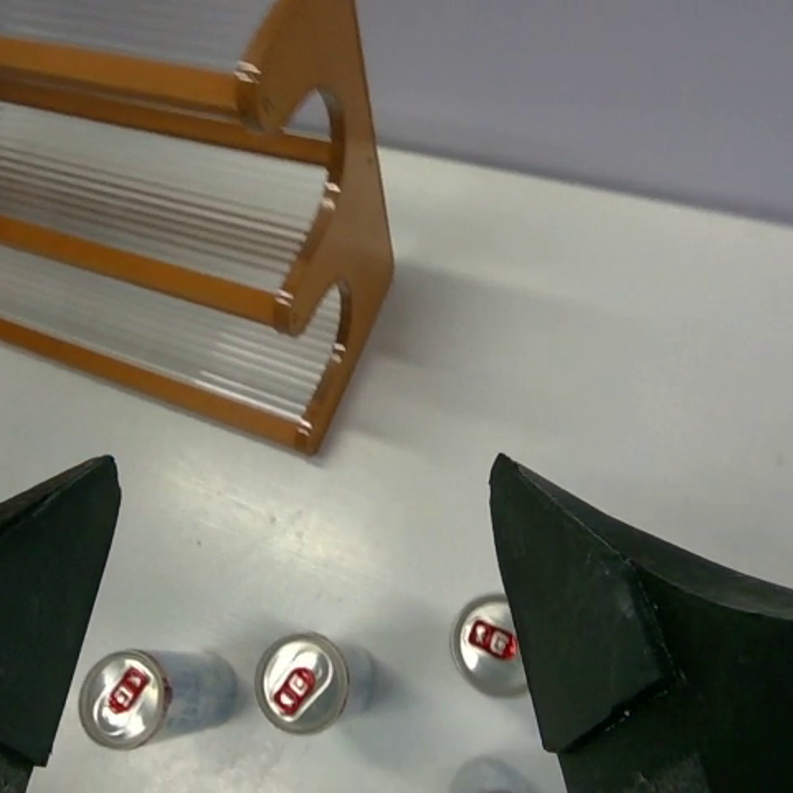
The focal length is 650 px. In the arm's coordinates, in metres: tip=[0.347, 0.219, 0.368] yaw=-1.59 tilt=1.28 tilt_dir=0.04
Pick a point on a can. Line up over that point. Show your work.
Can: pixel (139, 698)
Going straight down, the gripper lands at: (418, 606)
Error right in the picture ≈ -0.147 m
Error up in the picture ≈ -0.058 m
Picture right, in the arm's axes = (cos(yaw), sin(yaw)) = (cos(-1.59), sin(-1.59)) = (-0.019, -1.000)
Picture up, in the arm's axes = (-sin(yaw), cos(yaw)) = (1.000, -0.019)
Move = error right × picture right + error up × picture up = -0.147 × (-0.019, -1.000) + (-0.058) × (1.000, -0.019) = (-0.055, 0.148) m
Goal = tip + move = (0.347, 0.219) + (-0.055, 0.148) = (0.292, 0.367) m
Distance to move = √((-0.055)² + 0.148²) = 0.158 m
Already lined up (within 0.02 m)? 0.158 ≥ 0.02, so no
